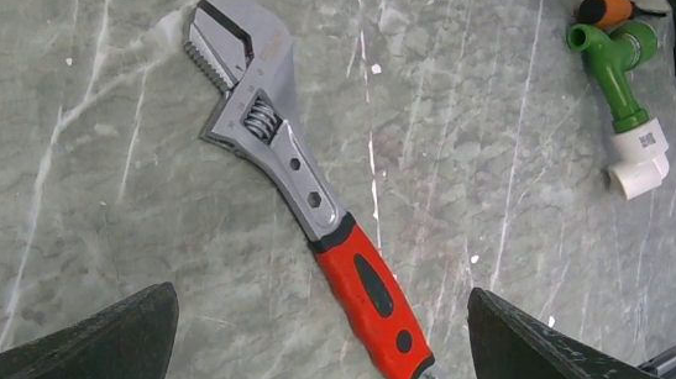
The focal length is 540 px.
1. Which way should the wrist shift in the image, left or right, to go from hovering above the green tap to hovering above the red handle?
left
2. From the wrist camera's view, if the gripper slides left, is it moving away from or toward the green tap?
away from
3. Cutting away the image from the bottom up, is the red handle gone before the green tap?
yes
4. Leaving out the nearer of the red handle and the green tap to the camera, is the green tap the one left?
yes
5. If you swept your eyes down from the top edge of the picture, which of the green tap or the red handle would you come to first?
the green tap
